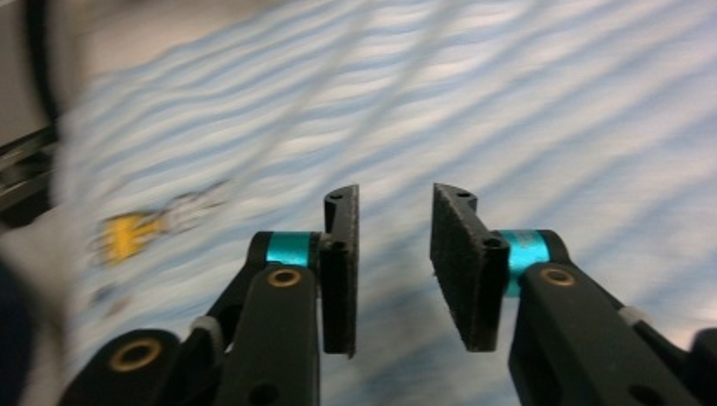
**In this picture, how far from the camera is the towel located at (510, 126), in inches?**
Approx. 6.0 in

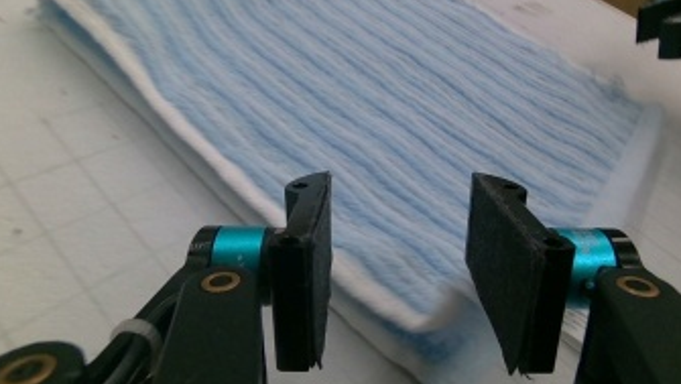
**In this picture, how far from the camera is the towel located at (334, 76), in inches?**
Approx. 9.1 in

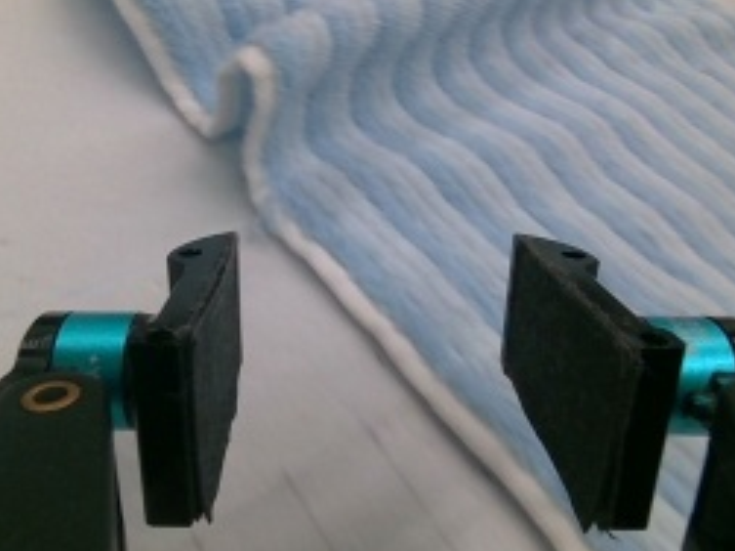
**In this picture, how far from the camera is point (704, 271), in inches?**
Approx. 7.4 in

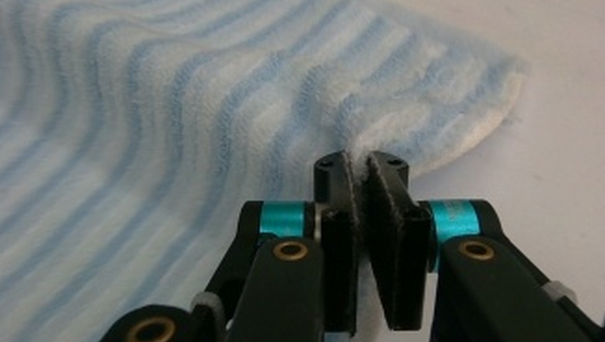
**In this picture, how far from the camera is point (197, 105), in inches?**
Approx. 4.5 in

